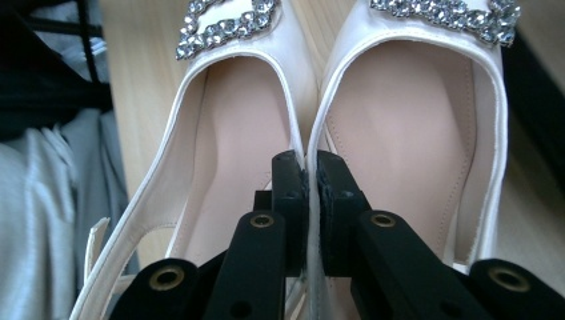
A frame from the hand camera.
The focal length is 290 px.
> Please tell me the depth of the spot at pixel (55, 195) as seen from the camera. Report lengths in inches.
12.7 inches
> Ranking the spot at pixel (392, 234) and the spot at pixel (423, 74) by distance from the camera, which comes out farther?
The spot at pixel (423, 74)
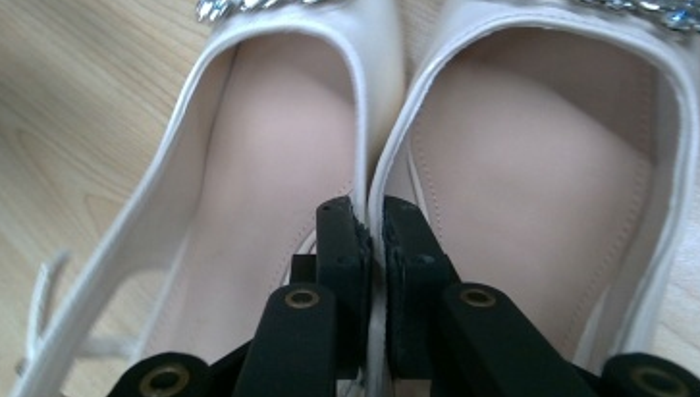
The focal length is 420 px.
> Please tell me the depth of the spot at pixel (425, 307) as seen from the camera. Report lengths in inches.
3.1 inches
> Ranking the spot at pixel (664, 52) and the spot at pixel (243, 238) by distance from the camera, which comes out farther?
The spot at pixel (243, 238)
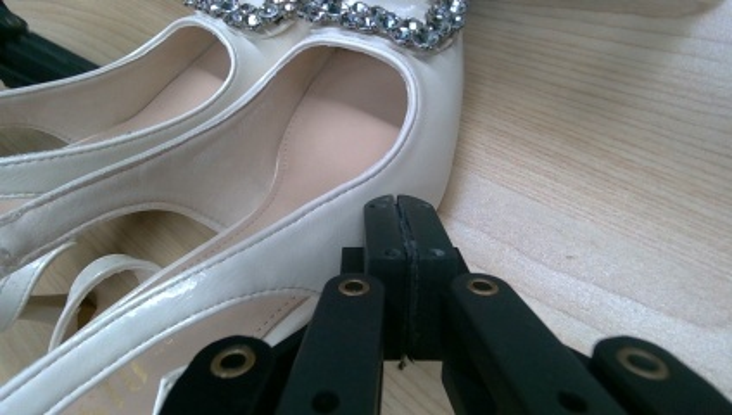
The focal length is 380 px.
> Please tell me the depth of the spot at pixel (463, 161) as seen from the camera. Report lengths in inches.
5.7 inches
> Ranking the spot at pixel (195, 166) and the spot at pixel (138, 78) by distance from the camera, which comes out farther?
The spot at pixel (138, 78)
